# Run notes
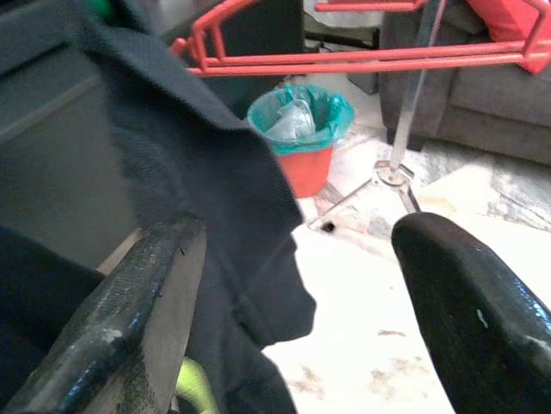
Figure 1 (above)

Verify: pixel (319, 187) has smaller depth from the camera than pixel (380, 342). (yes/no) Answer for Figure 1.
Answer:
no
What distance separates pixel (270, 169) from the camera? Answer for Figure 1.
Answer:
roughly 6.1in
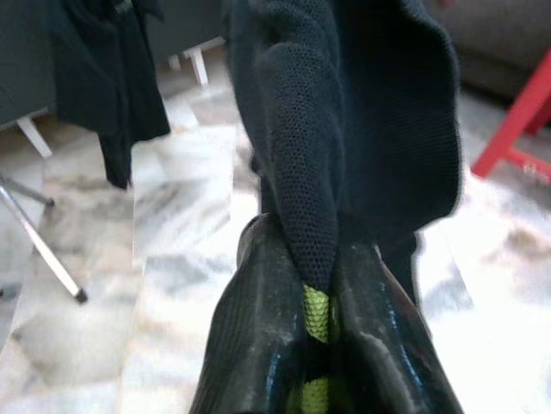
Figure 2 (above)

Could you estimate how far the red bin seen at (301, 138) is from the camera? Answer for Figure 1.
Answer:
roughly 35.0in
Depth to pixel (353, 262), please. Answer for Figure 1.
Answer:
roughly 36.1in
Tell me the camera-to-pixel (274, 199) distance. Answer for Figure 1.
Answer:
roughly 6.5in
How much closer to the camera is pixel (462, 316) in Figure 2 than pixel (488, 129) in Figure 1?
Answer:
5.4in
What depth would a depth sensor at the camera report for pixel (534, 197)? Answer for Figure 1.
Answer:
roughly 39.5in
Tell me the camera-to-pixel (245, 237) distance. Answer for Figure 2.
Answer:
roughly 2.9in
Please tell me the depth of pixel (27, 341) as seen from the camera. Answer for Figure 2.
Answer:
roughly 33.0in
